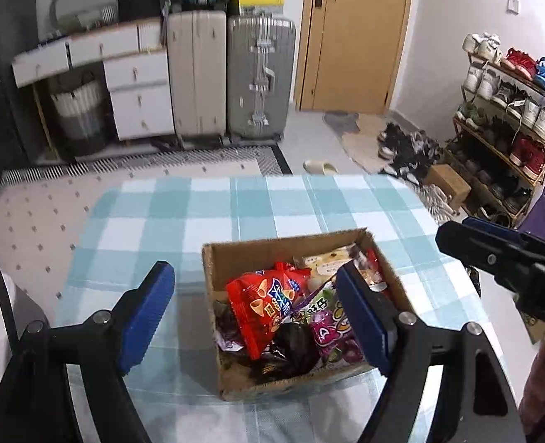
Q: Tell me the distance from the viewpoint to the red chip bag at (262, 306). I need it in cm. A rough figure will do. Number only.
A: 25
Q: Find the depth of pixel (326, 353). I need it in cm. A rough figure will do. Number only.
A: 25
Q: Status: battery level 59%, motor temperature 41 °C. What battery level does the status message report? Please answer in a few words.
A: 59%
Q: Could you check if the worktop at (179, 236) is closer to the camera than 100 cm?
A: yes
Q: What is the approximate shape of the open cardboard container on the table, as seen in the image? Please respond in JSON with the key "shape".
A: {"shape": "rectangular"}
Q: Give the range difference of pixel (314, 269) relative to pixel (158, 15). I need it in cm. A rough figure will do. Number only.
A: -70
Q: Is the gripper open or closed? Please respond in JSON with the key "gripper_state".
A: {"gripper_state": "open"}
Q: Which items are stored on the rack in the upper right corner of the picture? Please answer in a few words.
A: Pairs of shoes
